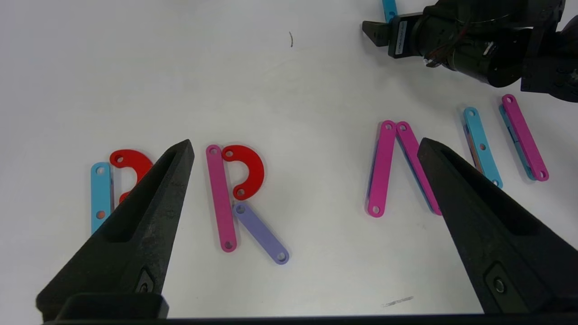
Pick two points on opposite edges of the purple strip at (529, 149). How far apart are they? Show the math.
True size ≈ 13.5 cm
Edge pixels: (505, 94), (543, 180)
Size in pixels = √((543 − 505)² + (180 − 94)²) = 94 px
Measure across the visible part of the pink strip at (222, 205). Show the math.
True size ≈ 13.0 cm
Edge pixels: (213, 144), (230, 251)
Size in pixels = √((230 − 213)² + (251 − 144)²) = 108 px
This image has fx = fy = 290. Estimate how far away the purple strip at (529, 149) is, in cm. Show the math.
Distance from the camera = focal length × true size / size in pixels = 290 × 13.5 / 94 = 41.6 cm
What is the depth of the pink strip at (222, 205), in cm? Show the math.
Distance from the camera = focal length × true size / size in pixels = 290 × 13.0 / 108 = 34.9 cm
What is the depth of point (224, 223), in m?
0.33
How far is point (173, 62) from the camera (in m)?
0.41
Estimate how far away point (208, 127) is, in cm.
37.7
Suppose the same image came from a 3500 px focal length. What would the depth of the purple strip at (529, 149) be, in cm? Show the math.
Distance from the camera = focal length × true size / size in pixels = 3500 × 13.5 / 94 = 502.7 cm
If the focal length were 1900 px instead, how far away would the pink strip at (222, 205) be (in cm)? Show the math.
Distance from the camera = focal length × true size / size in pixels = 1900 × 13.0 / 108 = 228.7 cm
